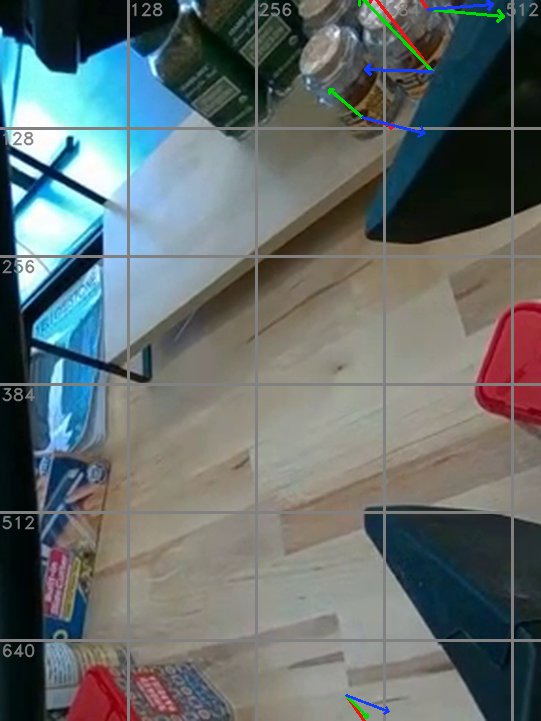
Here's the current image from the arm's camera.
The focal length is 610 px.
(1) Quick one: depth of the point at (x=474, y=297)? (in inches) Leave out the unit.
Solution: 14.2
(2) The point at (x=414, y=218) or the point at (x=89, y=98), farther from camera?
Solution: point at (x=89, y=98)
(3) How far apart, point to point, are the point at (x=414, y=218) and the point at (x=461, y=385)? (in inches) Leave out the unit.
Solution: 10.5
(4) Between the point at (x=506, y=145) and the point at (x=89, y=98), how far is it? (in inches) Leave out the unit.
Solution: 140.5
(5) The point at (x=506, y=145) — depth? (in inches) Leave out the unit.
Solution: 3.1
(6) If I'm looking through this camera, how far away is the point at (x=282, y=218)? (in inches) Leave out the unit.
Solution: 17.3
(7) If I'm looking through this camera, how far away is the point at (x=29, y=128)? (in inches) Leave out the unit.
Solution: 147.7
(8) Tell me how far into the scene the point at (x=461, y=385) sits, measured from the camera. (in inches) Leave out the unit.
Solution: 13.7
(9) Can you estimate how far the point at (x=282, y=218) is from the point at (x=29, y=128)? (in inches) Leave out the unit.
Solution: 150.2
